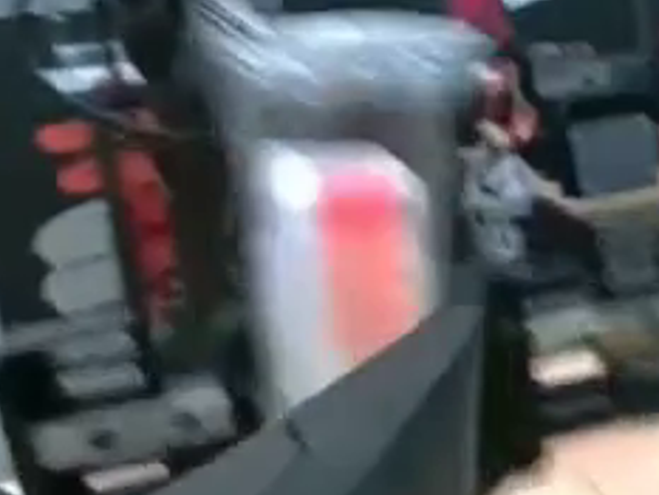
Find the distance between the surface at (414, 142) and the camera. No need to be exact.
Roughly 25 centimetres from the viewpoint.
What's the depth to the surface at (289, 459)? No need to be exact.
Depth: 7 centimetres.
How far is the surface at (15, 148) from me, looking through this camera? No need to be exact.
455 centimetres from the camera.
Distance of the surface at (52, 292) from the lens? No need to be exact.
Approximately 290 centimetres.
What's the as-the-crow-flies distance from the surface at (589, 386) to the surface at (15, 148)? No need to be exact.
Just about 413 centimetres.
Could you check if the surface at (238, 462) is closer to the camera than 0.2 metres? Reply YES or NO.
YES
